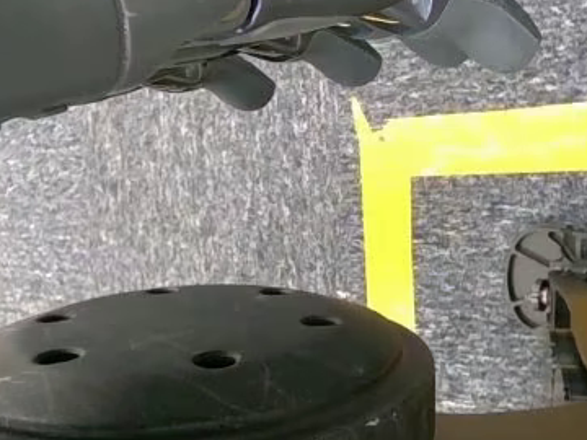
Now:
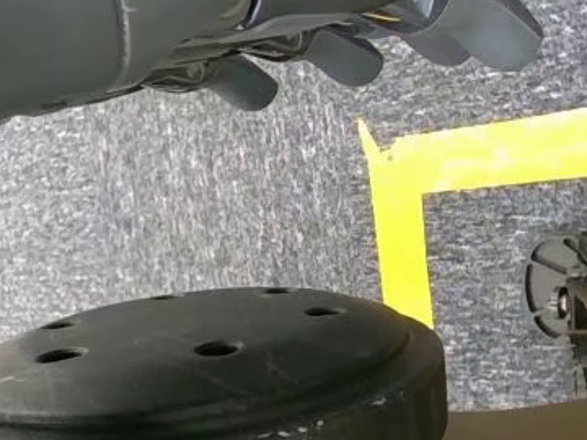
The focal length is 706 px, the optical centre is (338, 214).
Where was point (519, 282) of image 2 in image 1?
[501, 271]
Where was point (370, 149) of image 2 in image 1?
[363, 128]
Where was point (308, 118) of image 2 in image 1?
[302, 93]
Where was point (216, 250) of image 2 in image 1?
[201, 218]
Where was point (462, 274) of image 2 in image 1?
[446, 259]
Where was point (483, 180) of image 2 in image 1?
[473, 167]
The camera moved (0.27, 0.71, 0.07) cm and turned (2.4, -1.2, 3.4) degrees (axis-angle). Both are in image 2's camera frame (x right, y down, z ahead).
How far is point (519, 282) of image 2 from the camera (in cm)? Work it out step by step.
Match in image 1: (501, 271)
Lens distortion: small
Without the rotation = (501, 271) rotated by (-2.4, 1.2, -3.4) degrees = (521, 291)
Parallax in y = 291 − 282 = 9 px, too small to triangulate
Estimated depth ≈ 56.3 cm
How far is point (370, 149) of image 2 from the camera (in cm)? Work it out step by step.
Match in image 1: (363, 128)
Lens distortion: small
Without the rotation = (363, 128) rotated by (-2.4, 1.2, -3.4) degrees = (373, 156)
Parallax in y = 156 − 149 = 7 px, too small to triangulate
Estimated depth ≈ 64.7 cm
